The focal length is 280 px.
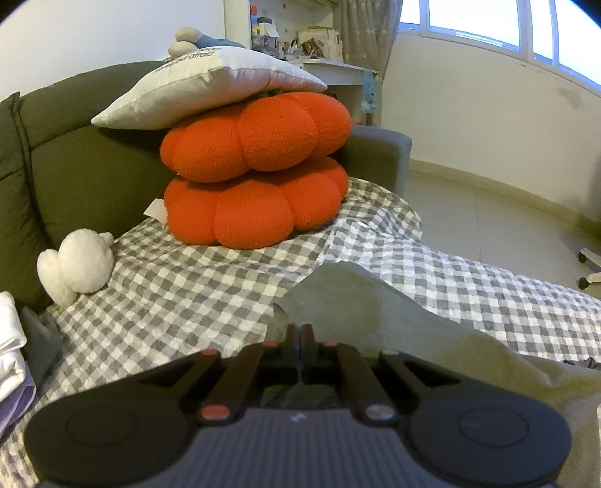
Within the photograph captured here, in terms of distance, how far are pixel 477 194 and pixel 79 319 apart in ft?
6.342

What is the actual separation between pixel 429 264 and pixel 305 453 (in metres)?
0.394

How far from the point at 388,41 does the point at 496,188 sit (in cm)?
119.5

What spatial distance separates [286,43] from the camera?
1.184 meters

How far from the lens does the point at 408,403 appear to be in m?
0.067

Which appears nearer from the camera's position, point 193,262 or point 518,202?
point 193,262

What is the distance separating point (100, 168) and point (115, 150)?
0.168ft

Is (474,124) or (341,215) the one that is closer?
(341,215)

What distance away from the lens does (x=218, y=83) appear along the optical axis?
304 mm

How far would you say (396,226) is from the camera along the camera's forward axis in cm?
54.5

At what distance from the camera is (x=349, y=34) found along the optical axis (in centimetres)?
130.5

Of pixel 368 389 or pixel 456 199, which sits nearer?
pixel 368 389

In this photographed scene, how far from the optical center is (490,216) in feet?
4.097

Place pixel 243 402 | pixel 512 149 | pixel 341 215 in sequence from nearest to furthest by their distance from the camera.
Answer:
pixel 243 402 < pixel 341 215 < pixel 512 149

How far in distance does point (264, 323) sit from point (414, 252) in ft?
0.824

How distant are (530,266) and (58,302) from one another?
153.5 cm

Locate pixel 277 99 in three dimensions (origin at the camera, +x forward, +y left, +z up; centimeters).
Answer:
(38.1, 3.0, 25.6)

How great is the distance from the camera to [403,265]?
0.378 m

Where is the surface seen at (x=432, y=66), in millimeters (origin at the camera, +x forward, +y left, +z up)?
(1300, -865, 1264)

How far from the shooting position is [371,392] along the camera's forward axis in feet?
0.222

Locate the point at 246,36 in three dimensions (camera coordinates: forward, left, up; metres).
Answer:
(0.846, 0.203, 0.928)

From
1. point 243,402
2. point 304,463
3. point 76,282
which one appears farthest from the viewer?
point 76,282

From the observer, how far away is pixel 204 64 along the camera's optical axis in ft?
0.946
